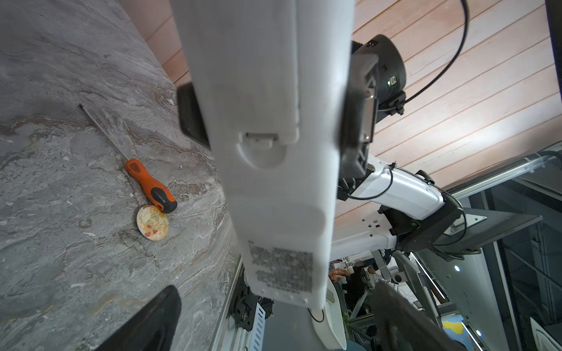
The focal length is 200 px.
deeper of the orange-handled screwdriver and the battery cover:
The orange-handled screwdriver.
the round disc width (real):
5.1 centimeters.
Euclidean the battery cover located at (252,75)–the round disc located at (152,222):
33.7 centimeters.
